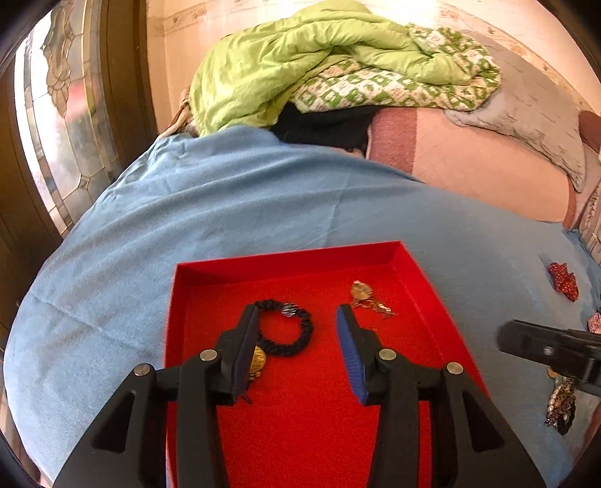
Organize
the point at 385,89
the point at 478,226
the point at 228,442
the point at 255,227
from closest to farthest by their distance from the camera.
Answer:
the point at 228,442
the point at 255,227
the point at 478,226
the point at 385,89

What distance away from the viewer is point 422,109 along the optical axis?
412 millimetres

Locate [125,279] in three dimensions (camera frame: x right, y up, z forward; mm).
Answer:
(-200, -32, 210)

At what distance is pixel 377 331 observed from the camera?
0.640ft

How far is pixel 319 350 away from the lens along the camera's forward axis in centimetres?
18.1

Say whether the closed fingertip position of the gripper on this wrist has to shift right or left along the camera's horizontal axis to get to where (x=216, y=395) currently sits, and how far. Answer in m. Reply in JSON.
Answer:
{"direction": "left", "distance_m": 0.028}

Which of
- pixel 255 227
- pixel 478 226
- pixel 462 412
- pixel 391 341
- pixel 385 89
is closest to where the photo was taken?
pixel 462 412

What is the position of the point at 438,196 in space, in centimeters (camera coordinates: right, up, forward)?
(29.2, 11.5, 41.1)

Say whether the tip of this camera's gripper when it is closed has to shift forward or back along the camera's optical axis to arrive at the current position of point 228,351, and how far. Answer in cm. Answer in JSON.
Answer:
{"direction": "back", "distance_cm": 5.0}

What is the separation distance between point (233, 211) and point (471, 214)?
44.6cm

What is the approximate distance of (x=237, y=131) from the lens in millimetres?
454

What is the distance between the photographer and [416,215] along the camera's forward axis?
345mm

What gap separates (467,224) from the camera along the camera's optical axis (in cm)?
33.9

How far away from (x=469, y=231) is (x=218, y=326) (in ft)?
1.338

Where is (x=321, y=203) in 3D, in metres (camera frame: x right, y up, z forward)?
(0.034, 0.072, 0.342)

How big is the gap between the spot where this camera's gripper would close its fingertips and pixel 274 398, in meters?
0.081

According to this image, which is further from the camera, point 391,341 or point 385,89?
point 385,89

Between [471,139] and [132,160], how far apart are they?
44.88 inches

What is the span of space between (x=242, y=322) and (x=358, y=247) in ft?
0.526

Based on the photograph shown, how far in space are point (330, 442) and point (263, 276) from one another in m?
0.164

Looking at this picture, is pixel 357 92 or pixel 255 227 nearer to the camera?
pixel 255 227

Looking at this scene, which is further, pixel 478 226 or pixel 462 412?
pixel 478 226

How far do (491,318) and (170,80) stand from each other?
125.1cm

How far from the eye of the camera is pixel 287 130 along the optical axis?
49.5 cm

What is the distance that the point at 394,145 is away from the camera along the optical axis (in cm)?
46.5

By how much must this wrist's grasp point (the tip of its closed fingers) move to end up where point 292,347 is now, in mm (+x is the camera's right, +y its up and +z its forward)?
(-5, -43, 44)

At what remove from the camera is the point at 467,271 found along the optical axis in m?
0.255
